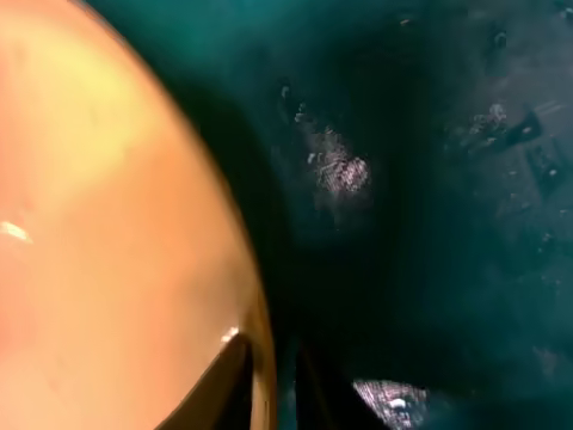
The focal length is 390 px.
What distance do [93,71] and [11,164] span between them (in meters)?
0.042

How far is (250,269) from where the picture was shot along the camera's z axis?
92mm

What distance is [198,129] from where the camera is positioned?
3.56 inches

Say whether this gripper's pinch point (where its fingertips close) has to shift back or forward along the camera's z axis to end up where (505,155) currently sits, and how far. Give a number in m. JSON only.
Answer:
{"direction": "back", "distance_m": 0.019}

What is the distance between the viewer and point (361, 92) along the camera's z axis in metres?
0.081

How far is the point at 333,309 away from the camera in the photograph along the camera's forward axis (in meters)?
0.092

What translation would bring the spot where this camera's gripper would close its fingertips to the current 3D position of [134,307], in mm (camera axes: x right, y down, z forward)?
(-38, -10, 8)

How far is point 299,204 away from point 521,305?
0.168ft

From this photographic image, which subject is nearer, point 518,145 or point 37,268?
point 518,145

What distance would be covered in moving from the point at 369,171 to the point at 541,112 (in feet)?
0.108

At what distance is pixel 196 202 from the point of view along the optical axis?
3.61 inches

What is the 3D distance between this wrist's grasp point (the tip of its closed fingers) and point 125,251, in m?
0.046

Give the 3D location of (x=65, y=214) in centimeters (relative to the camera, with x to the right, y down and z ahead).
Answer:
(-6.1, 0.0, 10.5)

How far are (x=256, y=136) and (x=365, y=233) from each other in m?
0.033

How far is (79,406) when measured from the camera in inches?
4.68

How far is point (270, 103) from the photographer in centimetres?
8.6

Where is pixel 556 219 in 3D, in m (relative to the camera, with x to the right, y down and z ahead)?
(0.052, 0.001, 0.076)

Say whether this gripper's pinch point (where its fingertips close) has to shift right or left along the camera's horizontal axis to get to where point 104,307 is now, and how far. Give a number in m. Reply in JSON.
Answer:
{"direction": "left", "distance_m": 0.048}

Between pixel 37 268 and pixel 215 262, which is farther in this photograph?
pixel 37 268

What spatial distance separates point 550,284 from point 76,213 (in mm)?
114

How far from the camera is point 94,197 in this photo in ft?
0.327

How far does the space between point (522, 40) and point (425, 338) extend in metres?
0.063

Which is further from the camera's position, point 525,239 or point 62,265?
point 62,265

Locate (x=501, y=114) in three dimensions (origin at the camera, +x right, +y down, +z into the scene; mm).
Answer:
(41, -19, 75)

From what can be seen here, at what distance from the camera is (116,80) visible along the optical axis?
9.1cm
